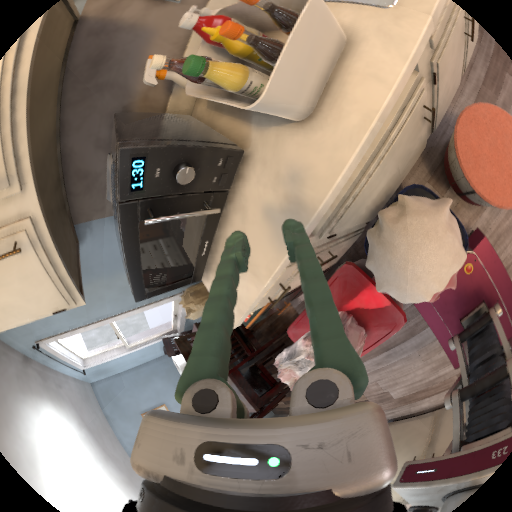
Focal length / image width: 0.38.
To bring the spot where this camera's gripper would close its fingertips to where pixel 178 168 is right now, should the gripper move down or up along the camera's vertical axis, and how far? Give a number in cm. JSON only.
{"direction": "up", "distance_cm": 14.7}

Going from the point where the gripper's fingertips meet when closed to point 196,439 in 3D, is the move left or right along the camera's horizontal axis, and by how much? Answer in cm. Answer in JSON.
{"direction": "left", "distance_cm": 2.1}

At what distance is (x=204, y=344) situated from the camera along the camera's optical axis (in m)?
0.072

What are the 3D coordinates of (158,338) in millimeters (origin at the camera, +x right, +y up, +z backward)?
(-1165, -986, -1978)

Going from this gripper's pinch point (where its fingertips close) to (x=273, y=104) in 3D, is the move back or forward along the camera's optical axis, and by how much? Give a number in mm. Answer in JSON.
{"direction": "forward", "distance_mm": 40}

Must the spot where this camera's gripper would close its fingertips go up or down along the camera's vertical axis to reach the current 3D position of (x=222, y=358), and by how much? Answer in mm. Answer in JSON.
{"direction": "down", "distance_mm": 57}

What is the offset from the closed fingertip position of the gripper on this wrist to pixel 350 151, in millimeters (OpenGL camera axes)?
(139, 148, -76)

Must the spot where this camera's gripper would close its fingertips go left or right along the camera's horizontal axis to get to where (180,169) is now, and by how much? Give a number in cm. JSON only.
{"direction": "left", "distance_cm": 14.8}

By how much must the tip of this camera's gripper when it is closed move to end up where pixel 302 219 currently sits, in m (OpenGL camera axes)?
(0.078, 0.053, -0.180)

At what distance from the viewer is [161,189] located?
13.44 inches

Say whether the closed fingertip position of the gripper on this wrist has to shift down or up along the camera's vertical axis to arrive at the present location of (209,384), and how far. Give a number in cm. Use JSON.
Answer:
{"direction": "down", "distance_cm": 5.7}

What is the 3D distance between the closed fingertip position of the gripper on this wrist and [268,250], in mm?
268

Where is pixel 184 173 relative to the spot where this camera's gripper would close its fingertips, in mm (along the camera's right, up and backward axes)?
(-143, 139, -153)

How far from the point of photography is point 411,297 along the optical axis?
0.472 meters

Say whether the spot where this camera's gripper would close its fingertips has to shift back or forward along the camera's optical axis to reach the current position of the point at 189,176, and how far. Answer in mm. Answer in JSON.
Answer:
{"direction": "forward", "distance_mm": 165}

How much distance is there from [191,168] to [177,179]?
33mm

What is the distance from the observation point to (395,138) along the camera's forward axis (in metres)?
0.318

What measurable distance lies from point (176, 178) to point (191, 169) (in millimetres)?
33

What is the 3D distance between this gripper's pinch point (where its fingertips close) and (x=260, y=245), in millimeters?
283

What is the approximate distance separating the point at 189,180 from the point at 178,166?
0.122ft
